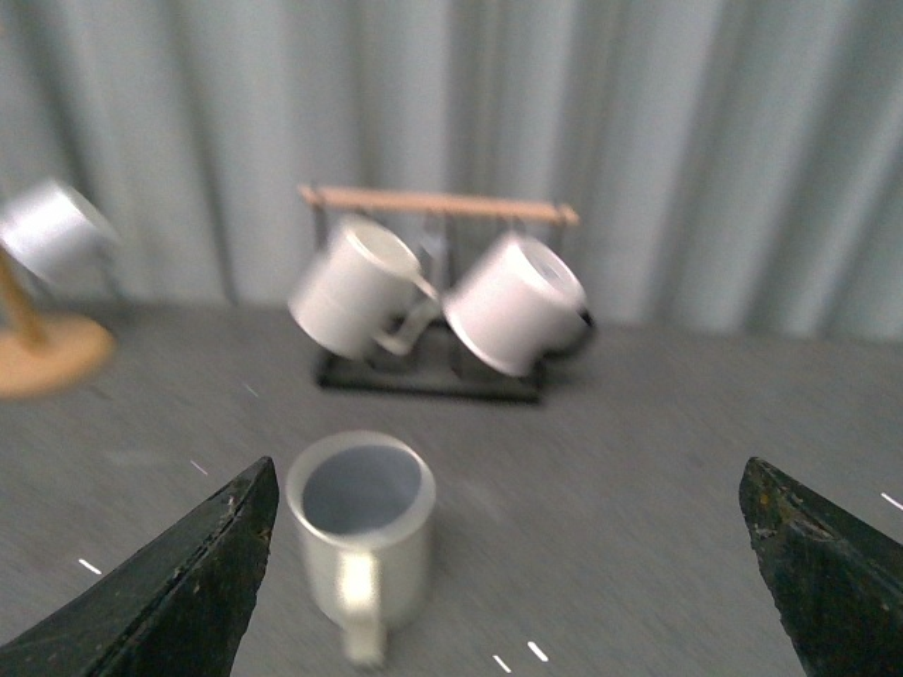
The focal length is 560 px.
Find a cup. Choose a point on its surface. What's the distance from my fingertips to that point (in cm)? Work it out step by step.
Where the fingertips would meet: pixel (496, 471), depth ~ 10.0 cm
Cup: pixel (359, 487), depth ~ 38.1 cm
Forward = object depth - fingertip depth = 38.1 - 10.0 = 28.1 cm
Right of the fingertips ~ -7.1 cm
Down from the fingertips ~ 7.4 cm
Straight-line distance = sqrt(forward**2 + right**2 + down**2) = sqrt(28.1**2 + (-7.1)**2 + 7.4**2) = 29.9 cm
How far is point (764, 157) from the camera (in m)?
0.59
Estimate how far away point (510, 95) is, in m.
0.59
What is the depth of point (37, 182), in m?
0.59
